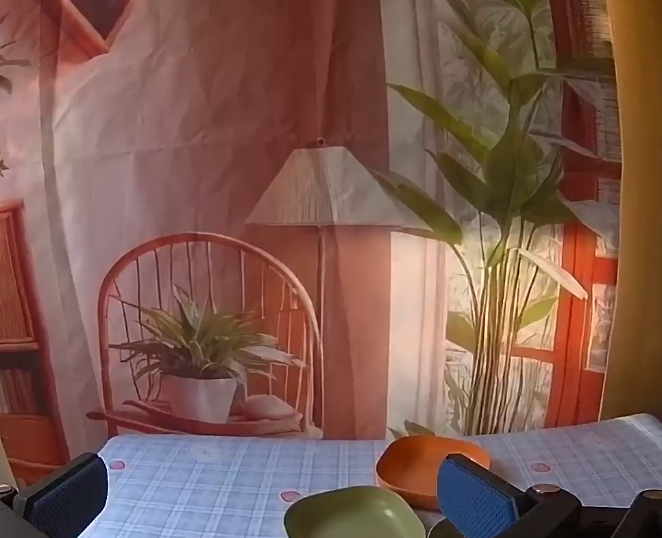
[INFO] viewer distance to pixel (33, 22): 75.9 cm.
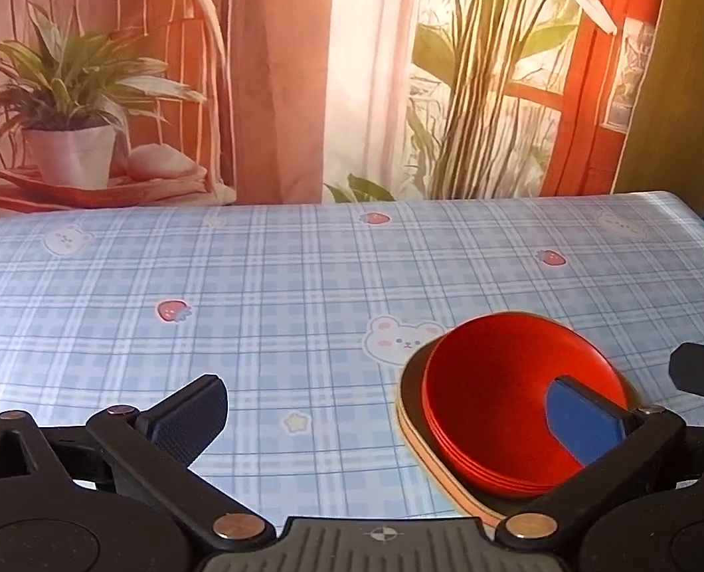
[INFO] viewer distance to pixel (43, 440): 7.8 cm.
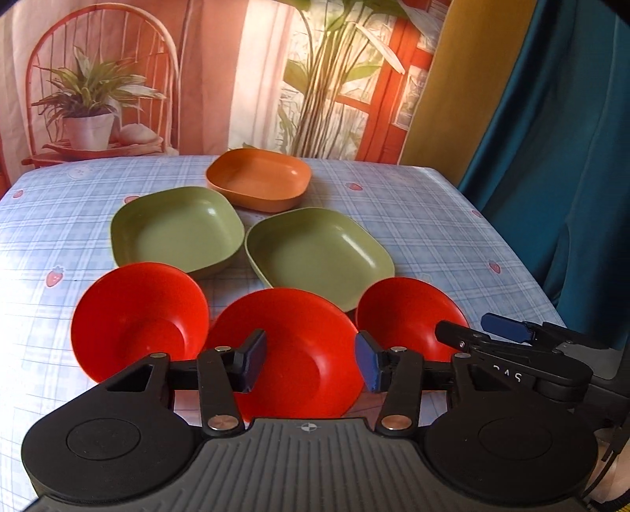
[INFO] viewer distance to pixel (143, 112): 47.4 cm.
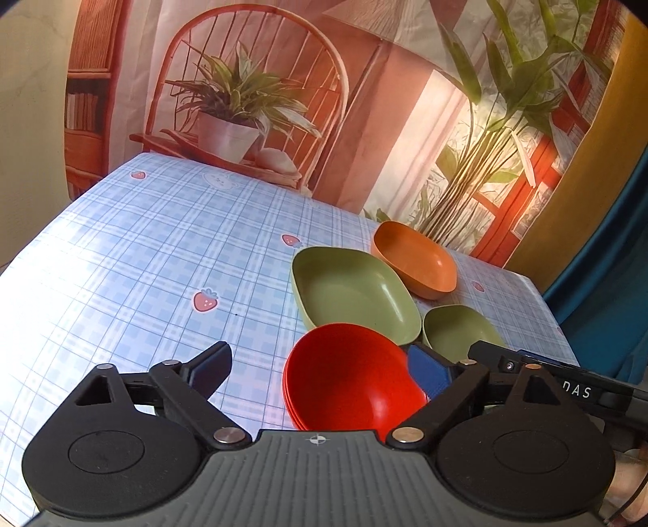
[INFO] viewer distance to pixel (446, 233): 65.2 cm.
